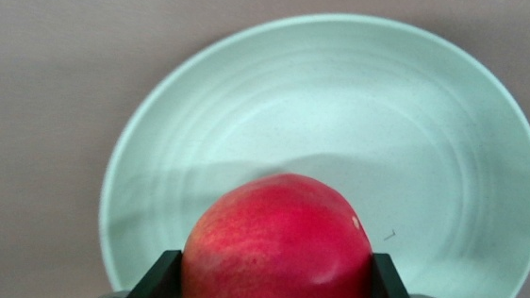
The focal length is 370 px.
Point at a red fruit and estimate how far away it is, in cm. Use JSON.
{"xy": [277, 254], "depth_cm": 12.9}
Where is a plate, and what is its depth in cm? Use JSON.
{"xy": [365, 105], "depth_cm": 19.0}
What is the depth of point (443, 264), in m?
0.219
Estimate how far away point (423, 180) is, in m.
0.205
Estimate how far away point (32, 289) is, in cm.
21.5
